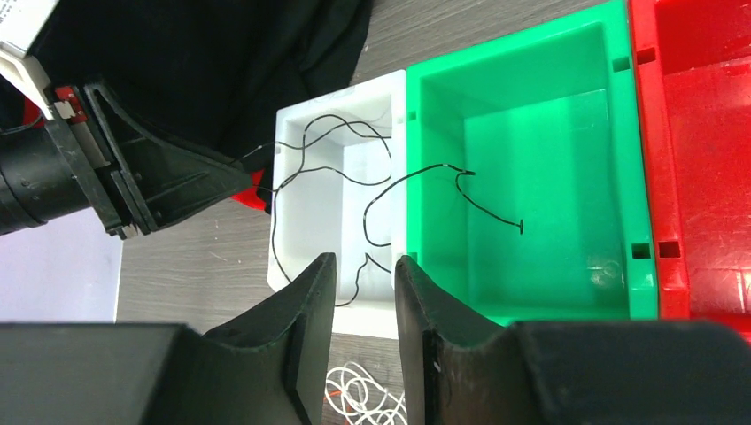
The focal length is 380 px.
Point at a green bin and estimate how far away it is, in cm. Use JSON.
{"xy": [522, 115], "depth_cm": 27.7}
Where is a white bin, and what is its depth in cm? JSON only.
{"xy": [321, 203], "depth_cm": 33.7}
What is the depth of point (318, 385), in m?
0.097
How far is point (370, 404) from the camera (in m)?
0.317
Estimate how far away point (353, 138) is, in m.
0.346
